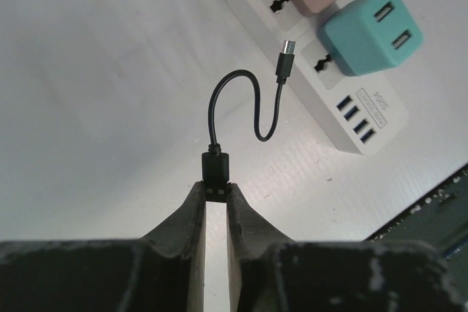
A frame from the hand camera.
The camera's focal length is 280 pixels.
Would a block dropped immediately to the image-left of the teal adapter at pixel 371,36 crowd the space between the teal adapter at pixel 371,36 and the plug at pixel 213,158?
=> yes
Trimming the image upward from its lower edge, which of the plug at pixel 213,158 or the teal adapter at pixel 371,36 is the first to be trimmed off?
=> the plug
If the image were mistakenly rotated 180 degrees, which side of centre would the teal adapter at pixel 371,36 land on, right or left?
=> left
